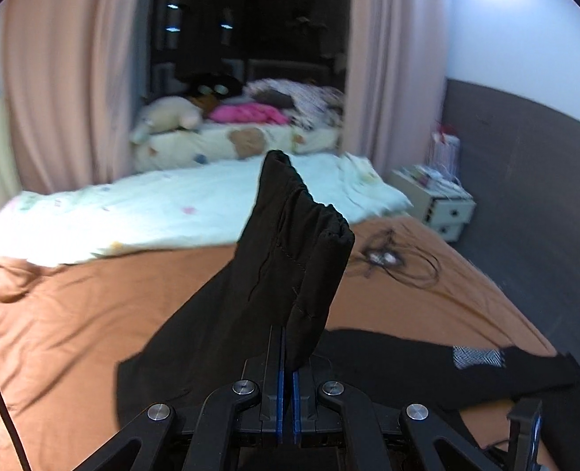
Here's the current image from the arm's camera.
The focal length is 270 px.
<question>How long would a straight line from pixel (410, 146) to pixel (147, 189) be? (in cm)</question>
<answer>The estimated distance from pixel (147, 189) to pixel (410, 146) is 141.2 centimeters.</answer>
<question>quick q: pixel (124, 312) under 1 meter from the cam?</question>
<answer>Yep.</answer>
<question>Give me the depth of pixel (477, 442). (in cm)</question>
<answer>Pixel (477, 442) has a depth from the camera of 28.1 centimeters.</answer>
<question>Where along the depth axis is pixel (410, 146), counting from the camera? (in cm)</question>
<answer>From where the picture was taken, pixel (410, 146) is about 145.7 centimeters away.</answer>
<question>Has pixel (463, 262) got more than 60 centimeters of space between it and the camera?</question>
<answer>Yep.</answer>
